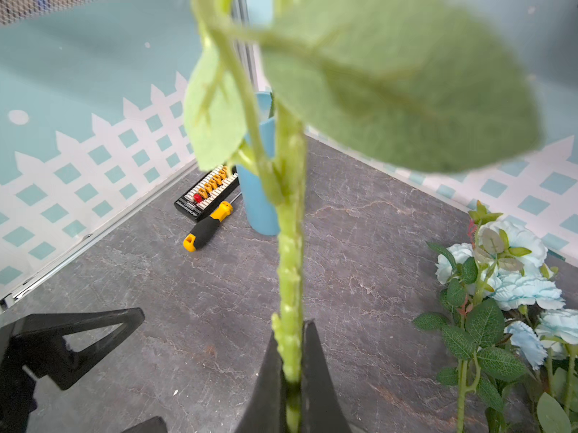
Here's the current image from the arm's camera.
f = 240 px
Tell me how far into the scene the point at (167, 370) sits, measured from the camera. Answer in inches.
Roughly 13.3 inches.
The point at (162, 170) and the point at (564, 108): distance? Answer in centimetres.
73.6 centimetres or so.
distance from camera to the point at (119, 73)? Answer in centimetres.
Its depth is about 43.2 centimetres.
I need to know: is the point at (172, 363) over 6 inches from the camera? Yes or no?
Yes
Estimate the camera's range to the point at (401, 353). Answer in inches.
Approximately 13.3 inches.
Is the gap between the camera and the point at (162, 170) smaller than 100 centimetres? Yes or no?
Yes
